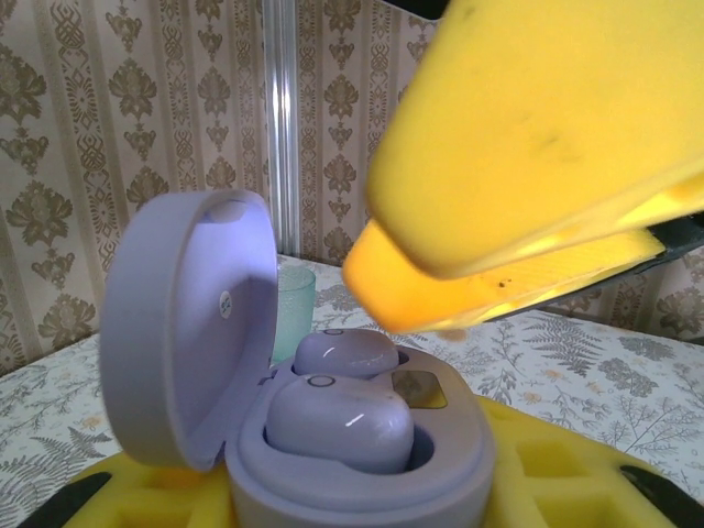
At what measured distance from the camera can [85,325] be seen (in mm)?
547

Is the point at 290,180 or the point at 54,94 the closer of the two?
the point at 54,94

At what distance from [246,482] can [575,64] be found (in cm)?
5.6

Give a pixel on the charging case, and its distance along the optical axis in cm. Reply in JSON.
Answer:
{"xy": [363, 484], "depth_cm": 4.9}

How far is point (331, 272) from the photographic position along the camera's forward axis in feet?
2.509

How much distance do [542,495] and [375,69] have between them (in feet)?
2.415

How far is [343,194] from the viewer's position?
0.803m

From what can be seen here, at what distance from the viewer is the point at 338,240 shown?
0.840m

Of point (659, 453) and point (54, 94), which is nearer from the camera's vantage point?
point (659, 453)

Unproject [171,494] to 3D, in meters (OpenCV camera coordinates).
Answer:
(-0.025, 0.031, 0.057)

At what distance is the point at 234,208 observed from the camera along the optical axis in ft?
0.254

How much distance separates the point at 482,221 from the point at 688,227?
7.2cm

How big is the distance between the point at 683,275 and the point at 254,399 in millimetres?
701

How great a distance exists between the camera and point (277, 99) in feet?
2.540

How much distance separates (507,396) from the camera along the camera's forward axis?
1.469 ft

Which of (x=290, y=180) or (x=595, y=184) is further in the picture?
(x=290, y=180)

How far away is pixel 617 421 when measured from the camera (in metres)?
0.416

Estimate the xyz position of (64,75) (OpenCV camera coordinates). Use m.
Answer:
(-0.326, -0.212, 0.475)
